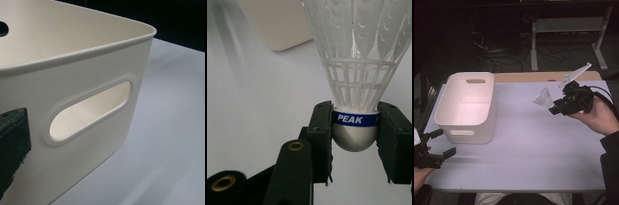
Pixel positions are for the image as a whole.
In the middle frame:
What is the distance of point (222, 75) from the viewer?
35.5cm

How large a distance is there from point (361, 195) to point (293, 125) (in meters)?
0.139

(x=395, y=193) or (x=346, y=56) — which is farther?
(x=395, y=193)

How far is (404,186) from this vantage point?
0.757ft

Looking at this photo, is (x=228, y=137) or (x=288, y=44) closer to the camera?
(x=228, y=137)

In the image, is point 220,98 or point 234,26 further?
point 234,26

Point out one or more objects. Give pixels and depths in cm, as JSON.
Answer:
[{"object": "shuttlecock", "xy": [364, 51], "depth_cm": 6.2}]

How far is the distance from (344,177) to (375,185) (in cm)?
4.3

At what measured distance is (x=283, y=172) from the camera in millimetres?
57

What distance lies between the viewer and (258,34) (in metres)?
0.311

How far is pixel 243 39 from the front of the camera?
383 millimetres

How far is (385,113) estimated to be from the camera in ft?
0.267

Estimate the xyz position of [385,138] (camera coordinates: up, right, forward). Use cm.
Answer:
(-1.6, 3.3, 7.8)

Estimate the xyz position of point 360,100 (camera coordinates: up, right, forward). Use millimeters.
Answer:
(1, 21, 74)

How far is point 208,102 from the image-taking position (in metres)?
0.337

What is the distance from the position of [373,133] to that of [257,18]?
25.6 centimetres

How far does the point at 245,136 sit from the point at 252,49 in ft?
0.553

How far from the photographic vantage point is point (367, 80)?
0.069m
